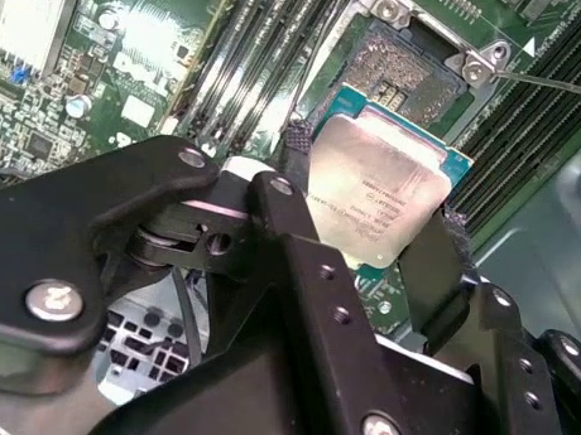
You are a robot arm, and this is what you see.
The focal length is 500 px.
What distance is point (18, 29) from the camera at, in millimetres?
223 mm
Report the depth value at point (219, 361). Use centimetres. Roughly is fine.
7 cm
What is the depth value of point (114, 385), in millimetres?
229 mm
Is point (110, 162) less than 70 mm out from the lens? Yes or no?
No
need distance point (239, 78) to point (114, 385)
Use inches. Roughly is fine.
6 in
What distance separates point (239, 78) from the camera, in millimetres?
229 mm
